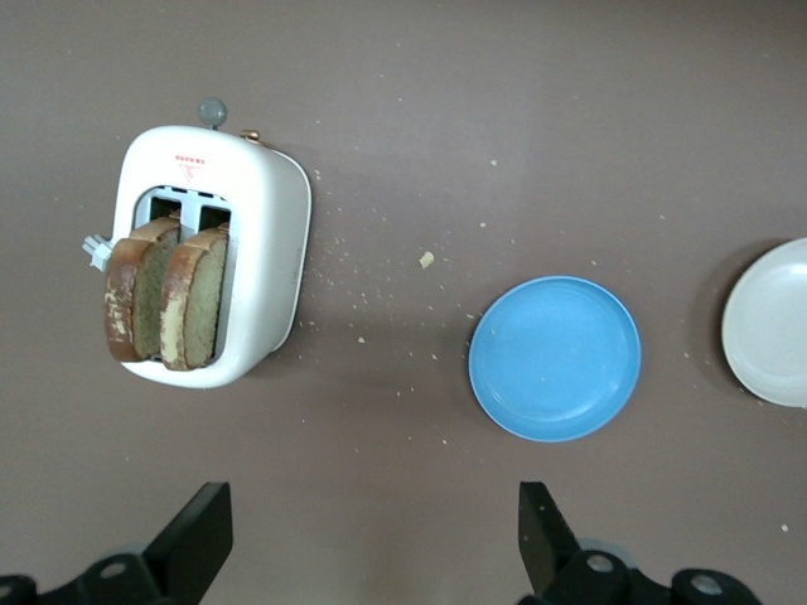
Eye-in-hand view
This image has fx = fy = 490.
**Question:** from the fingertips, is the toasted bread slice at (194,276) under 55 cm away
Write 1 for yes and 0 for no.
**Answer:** 1

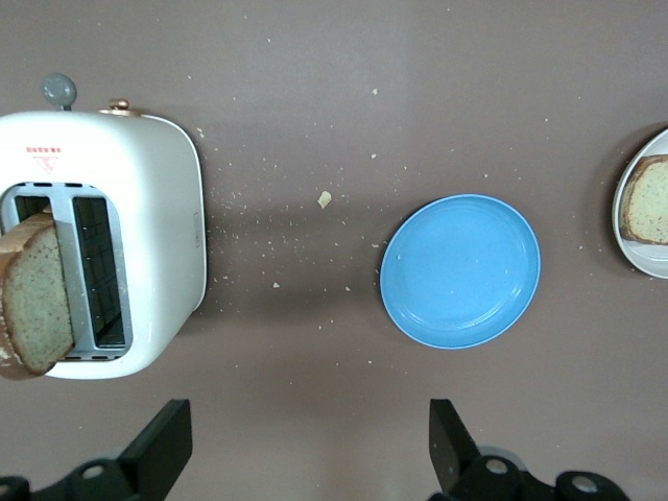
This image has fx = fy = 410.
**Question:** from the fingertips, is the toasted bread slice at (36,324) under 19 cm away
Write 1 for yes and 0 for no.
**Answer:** 0

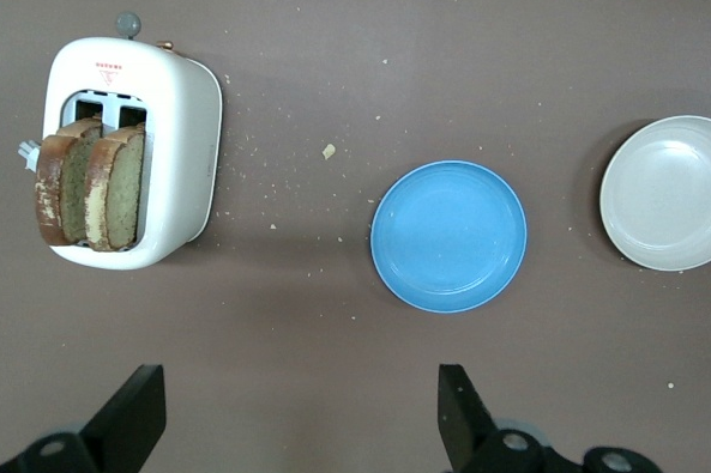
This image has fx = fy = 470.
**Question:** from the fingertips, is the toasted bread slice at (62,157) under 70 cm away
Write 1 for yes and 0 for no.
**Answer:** 1

